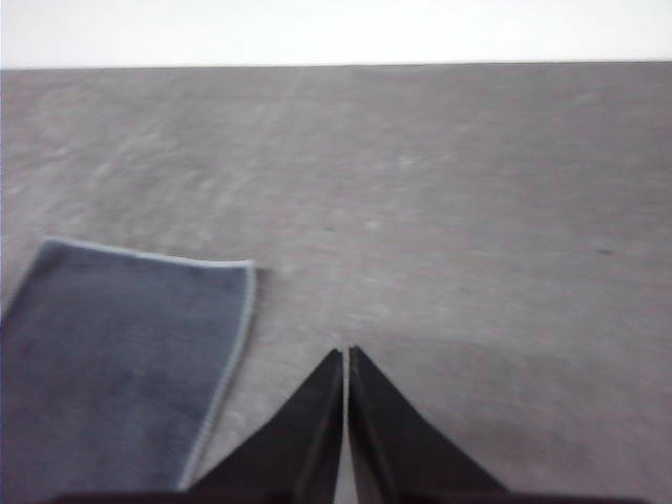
Which one is farther, camera-wise: point (339, 192) or point (290, 299)?
Answer: Point (339, 192).
Range to point (223, 249)? Round it. Say it as you would aloud.
Answer: Forty-four centimetres.
Point (134, 108) and point (179, 358): which is further from the camera?
Answer: Point (134, 108).
So which is further, point (616, 313) or point (486, 56)?
Answer: Point (486, 56).
Judging from the image, how far is point (290, 299) from point (339, 192)? Round it. Say it as you would aloud.
Answer: Thirteen centimetres.
